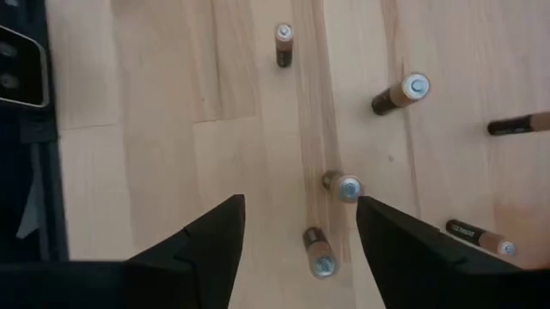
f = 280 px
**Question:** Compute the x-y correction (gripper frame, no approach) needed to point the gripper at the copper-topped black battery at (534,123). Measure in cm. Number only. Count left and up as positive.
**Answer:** -12.5, +2.1

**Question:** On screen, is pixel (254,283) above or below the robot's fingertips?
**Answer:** below

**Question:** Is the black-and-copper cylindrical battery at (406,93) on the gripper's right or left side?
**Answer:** right

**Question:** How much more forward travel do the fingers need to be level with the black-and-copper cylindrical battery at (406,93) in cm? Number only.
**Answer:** 3.4

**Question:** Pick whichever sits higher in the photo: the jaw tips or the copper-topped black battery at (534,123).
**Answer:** the copper-topped black battery at (534,123)

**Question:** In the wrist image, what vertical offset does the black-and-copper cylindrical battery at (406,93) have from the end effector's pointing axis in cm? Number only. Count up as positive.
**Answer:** +3.8

